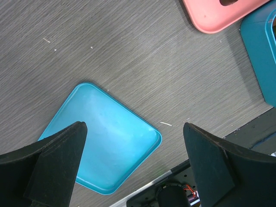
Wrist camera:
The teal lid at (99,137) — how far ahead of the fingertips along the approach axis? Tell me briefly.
Something like 0.074 meters.
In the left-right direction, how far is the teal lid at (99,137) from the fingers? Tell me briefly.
For the teal lid at (99,137): 0.069 meters to the left.
